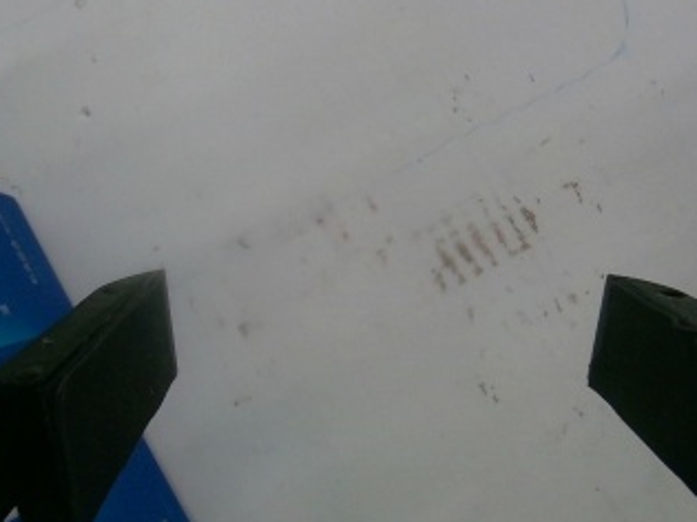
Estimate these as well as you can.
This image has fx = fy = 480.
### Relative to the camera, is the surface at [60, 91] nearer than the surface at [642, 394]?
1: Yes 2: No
2

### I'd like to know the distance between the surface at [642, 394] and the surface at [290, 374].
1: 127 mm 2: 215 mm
2

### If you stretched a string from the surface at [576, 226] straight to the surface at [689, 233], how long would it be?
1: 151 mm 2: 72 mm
2

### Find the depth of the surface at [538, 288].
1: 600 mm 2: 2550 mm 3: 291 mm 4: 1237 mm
3

